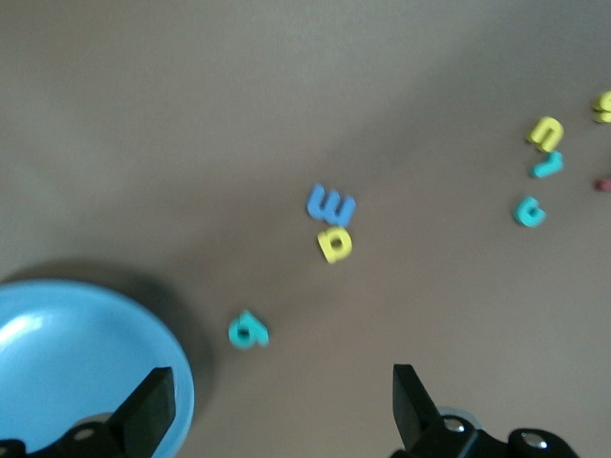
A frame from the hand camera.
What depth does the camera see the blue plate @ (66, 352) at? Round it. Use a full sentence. The depth of the blue plate @ (66, 352) is 29 cm.
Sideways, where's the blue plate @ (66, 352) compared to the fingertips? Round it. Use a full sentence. I need to move sideways to line up with the blue plate @ (66, 352), and the move is 18 cm left.
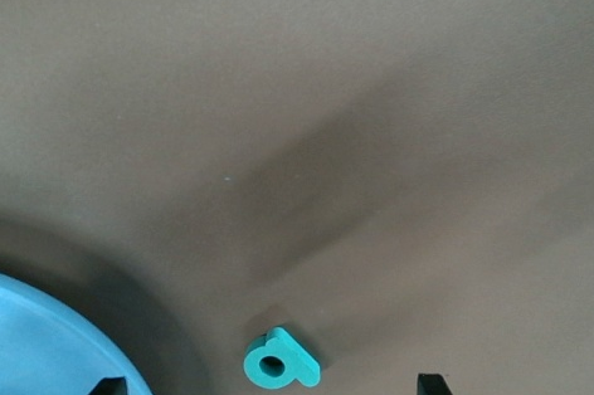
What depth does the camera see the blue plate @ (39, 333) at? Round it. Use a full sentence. The depth of the blue plate @ (39, 333) is 20 cm.
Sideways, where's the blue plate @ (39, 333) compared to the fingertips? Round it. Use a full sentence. I need to move sideways to line up with the blue plate @ (39, 333), and the move is 10 cm left.
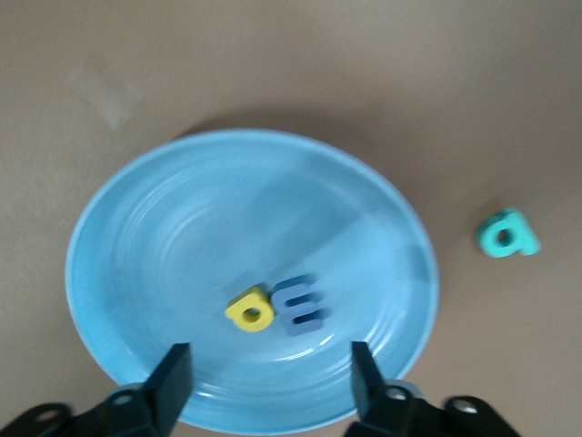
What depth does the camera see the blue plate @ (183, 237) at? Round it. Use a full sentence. The depth of the blue plate @ (183, 237) is 19 cm.
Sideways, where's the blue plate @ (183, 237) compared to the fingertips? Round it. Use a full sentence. I need to move sideways to line up with the blue plate @ (183, 237), and the move is 5 cm left.
